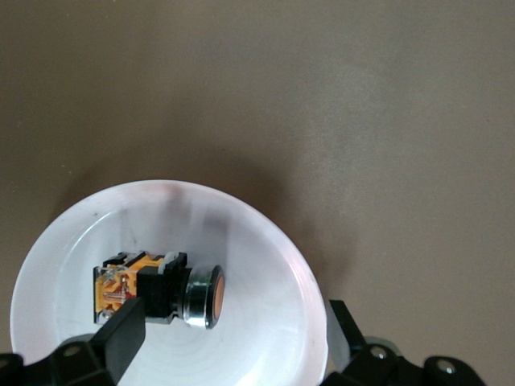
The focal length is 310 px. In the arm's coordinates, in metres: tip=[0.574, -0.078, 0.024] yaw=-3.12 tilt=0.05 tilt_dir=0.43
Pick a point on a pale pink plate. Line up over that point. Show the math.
Pale pink plate: pixel (265, 233)
Spot straight below the gripper: (242, 288)
Gap right in the picture ≈ 0.015 m
Gap up in the picture ≈ 0.035 m
Picture right, in the arm's axes = (cos(yaw), sin(yaw)) = (cos(-3.12), sin(-3.12)) = (-1.000, -0.022)
Picture up, in the arm's axes = (-sin(yaw), cos(yaw)) = (0.022, -1.000)
Move = gap right · picture right + gap up · picture up = 0.015 · (-1.000, -0.022) + 0.035 · (0.022, -1.000) = (-0.014, -0.035) m
New position = tip + move = (0.574, -0.078) + (-0.014, -0.035) = (0.560, -0.113) m
Length of the move = √((-0.014)² + (-0.035)²) = 0.038 m
Lined up to begin with (within 0.02 m)? 0.038 ≥ 0.02, so no
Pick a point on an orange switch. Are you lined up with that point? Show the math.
Orange switch: pixel (157, 289)
Spot straight below the gripper: (242, 288)
Gap right in the picture ≈ -0.041 m
Gap up in the picture ≈ 0.013 m
Picture right, in the arm's axes = (cos(yaw), sin(yaw)) = (cos(-3.12), sin(-3.12)) = (-1.000, -0.022)
Picture up, in the arm's axes = (-sin(yaw), cos(yaw)) = (0.022, -1.000)
Move = gap right · picture right + gap up · picture up = -0.041 · (-1.000, -0.022) + 0.013 · (0.022, -1.000) = (0.041, -0.012) m
New position = tip + move = (0.574, -0.078) + (0.041, -0.012) = (0.615, -0.090) m
Length of the move = √(0.041² + (-0.012)²) = 0.043 m
Lined up (within 0.02 m)? 0.043 ≥ 0.02, so no
